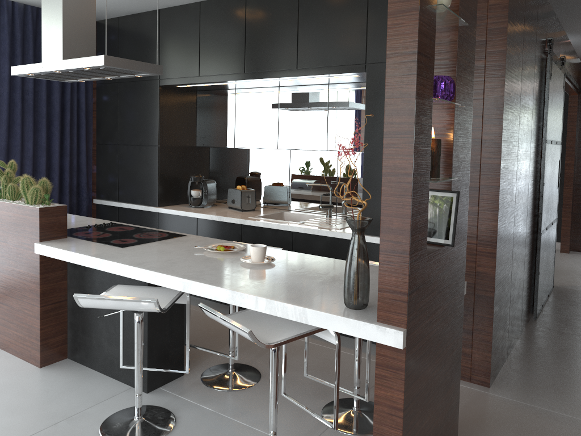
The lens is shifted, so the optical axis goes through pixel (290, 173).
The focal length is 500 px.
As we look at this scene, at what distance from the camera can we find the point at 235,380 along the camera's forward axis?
2.86m

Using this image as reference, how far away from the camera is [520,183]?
3336mm

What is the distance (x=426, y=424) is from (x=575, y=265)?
197 inches

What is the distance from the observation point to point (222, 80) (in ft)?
13.5

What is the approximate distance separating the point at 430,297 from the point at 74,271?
2.19 meters

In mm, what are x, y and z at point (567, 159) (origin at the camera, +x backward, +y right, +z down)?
(-6643, 3674, -186)

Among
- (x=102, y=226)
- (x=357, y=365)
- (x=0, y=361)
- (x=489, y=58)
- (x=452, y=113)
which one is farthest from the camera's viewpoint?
(x=102, y=226)

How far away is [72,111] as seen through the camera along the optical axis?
493 cm

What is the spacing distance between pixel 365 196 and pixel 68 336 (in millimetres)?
2099

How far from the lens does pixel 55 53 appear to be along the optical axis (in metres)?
3.35

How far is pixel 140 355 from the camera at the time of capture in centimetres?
239

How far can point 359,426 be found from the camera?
2427 mm

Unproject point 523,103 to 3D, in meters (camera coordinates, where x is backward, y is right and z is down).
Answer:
(-3.28, 1.53, -0.46)

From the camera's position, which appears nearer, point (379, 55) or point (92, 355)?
point (92, 355)

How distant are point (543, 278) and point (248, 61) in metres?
3.10

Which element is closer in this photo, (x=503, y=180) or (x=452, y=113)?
(x=452, y=113)

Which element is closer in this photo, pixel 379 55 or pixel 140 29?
pixel 379 55

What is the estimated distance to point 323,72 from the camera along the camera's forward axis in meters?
3.58

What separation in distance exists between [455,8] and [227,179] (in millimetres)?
3345

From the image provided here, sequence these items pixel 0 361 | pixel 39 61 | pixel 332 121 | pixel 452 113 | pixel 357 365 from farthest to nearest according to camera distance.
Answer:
pixel 39 61 > pixel 332 121 > pixel 0 361 > pixel 357 365 > pixel 452 113

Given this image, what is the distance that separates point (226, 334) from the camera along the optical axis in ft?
11.8

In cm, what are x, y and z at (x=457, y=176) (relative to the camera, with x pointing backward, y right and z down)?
(-209, 70, 1)

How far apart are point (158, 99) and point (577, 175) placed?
559 centimetres
